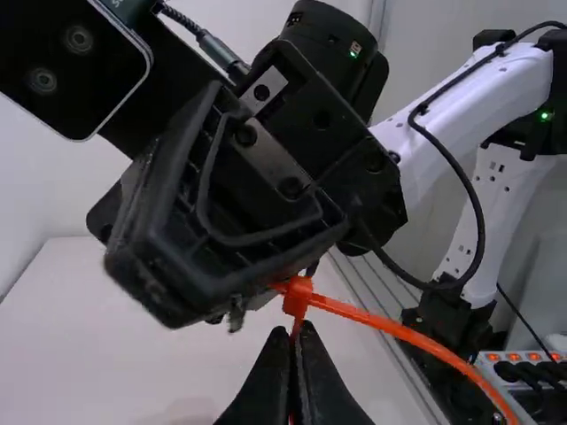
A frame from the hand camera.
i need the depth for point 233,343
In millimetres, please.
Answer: 593 millimetres.
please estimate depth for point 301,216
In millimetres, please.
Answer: 108 millimetres.
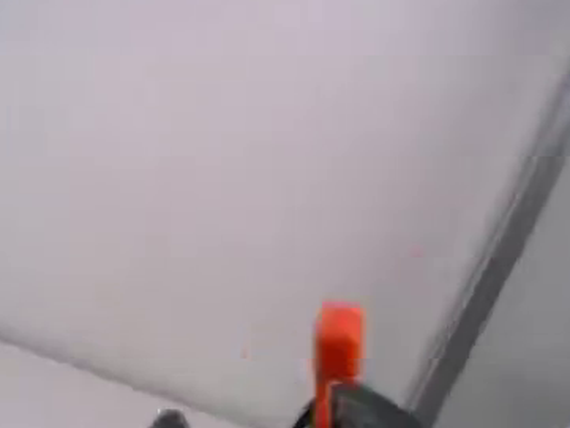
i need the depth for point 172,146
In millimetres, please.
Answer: 904 millimetres.
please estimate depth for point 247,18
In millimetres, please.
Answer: 864 millimetres.
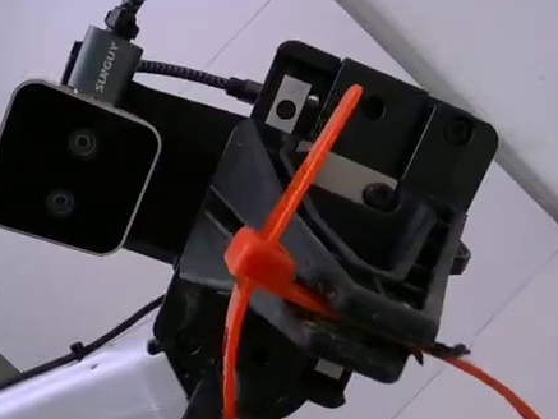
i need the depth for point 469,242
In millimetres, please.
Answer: 823 millimetres.
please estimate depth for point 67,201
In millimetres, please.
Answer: 134 millimetres.
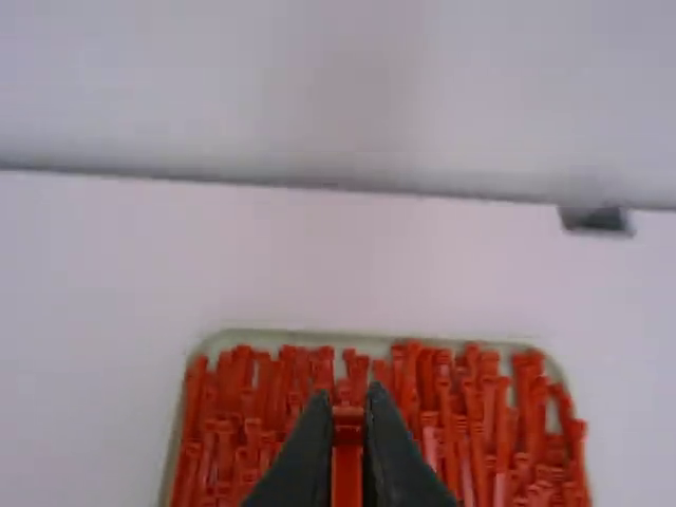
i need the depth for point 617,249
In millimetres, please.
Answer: 357 millimetres.
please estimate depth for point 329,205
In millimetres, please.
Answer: 355 millimetres.
